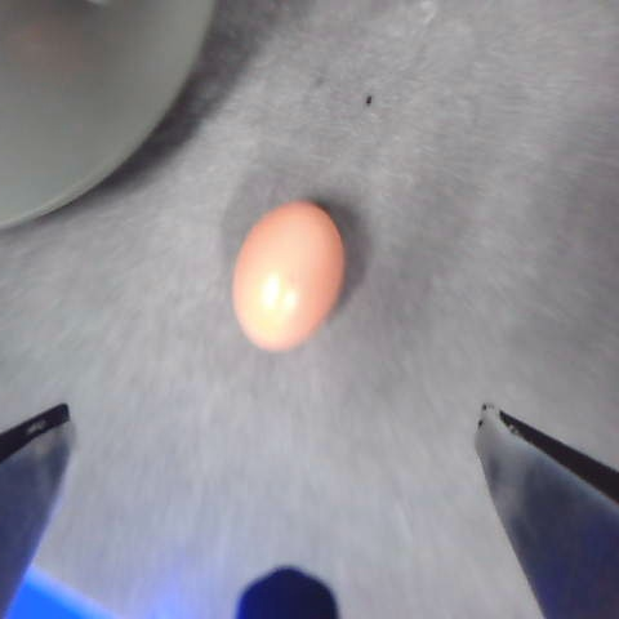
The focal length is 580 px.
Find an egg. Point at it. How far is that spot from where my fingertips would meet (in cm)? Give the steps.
Where the fingertips would meet: pixel (277, 419), depth ~ 13.4 cm
Egg: pixel (289, 275), depth ~ 22.2 cm
Ahead = object depth - fingertip depth = 22.2 - 13.4 = 8.8 cm
Right of the fingertips ~ 0.4 cm
Down from the fingertips ~ -3.8 cm
Distance = sqrt(ahead**2 + right**2 + down**2) = sqrt(8.8**2 + 0.4**2 + (-3.8)**2) = 9.6 cm
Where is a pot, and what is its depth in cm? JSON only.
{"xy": [9, 103], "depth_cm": 18.3}
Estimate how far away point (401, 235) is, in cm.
25.2
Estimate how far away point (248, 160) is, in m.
0.266
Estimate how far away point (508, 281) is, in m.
0.242
